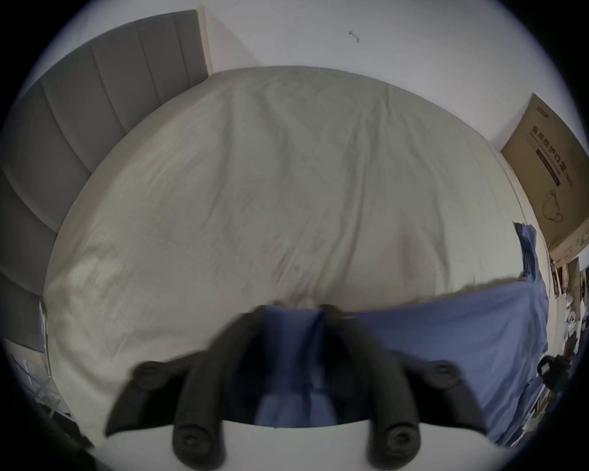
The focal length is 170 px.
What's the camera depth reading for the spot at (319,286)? 11.3 centimetres
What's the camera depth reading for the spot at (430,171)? 17.5 centimetres
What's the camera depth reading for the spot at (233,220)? 13.4 centimetres
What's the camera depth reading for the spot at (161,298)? 10.4 centimetres
